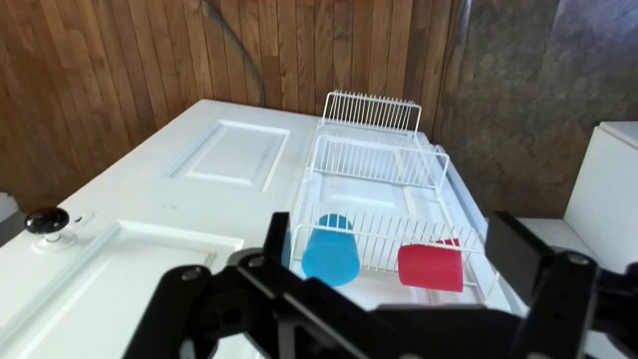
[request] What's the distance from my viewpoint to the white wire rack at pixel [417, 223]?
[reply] The depth is 0.746m.
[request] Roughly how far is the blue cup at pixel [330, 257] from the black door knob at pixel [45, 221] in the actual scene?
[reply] My estimate is 0.413m.
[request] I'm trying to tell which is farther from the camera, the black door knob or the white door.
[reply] The white door is the farther one.
